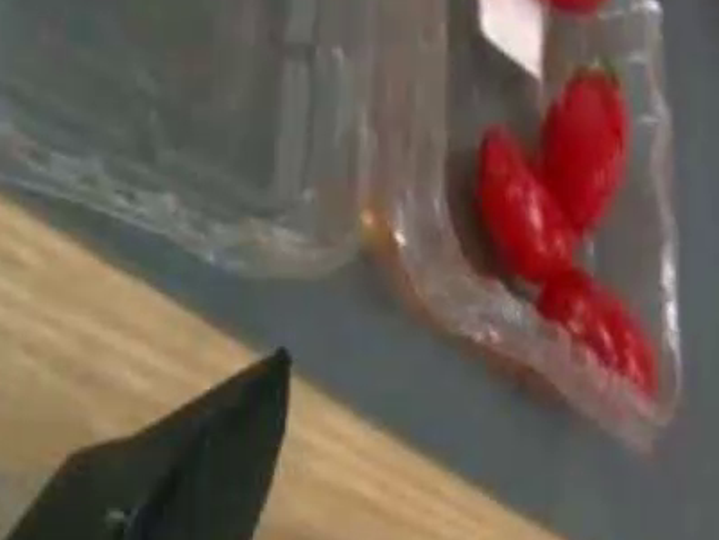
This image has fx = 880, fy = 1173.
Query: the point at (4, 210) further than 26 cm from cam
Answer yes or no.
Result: no
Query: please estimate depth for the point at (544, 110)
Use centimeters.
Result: 24.8
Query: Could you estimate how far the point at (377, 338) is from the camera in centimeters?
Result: 18.8
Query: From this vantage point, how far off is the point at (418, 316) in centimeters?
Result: 19.6
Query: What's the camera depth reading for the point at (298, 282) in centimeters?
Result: 17.8
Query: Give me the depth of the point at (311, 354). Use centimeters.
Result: 17.6
